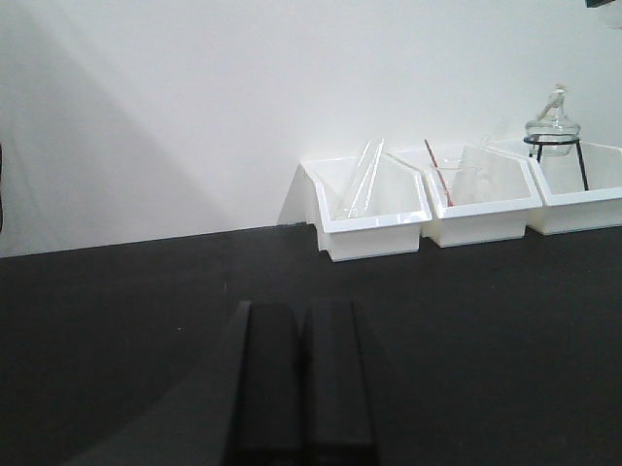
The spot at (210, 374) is 0.218 meters above the tabletop.
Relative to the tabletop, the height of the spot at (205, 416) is 0.220 meters.
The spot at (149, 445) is 0.222 meters above the tabletop.
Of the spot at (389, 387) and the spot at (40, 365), the spot at (40, 365) is lower.
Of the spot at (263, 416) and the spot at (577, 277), the spot at (577, 277) is lower.
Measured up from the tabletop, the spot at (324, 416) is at 0.216 meters.
